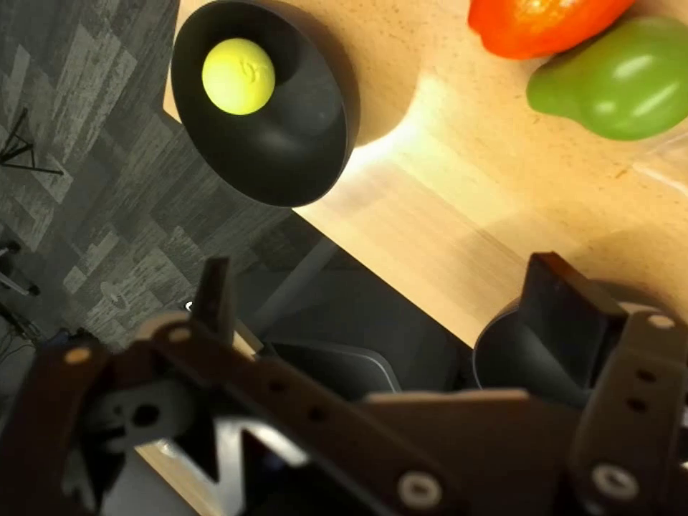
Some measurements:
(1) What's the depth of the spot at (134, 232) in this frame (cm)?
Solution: It's roughly 227.2 cm from the lens.
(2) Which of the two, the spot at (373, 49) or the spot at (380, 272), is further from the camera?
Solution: Probably the spot at (380, 272).
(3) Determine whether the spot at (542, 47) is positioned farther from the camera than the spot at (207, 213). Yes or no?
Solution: no
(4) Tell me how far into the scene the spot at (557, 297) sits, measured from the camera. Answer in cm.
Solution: Looks like 15.1 cm.
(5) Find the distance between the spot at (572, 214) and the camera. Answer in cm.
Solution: It's 40.1 cm away.
